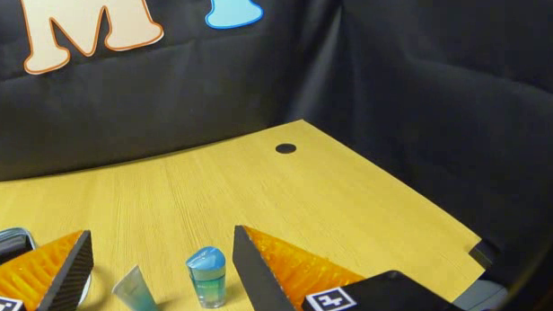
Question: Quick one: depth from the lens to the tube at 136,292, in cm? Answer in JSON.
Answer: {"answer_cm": 29}

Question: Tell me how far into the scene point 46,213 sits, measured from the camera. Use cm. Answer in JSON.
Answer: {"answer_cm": 49}

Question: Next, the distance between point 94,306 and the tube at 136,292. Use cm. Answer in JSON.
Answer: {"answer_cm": 14}

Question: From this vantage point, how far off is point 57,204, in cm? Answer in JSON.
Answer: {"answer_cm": 53}

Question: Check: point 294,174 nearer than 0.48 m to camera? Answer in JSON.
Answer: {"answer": false}

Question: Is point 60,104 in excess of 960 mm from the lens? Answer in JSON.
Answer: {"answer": false}

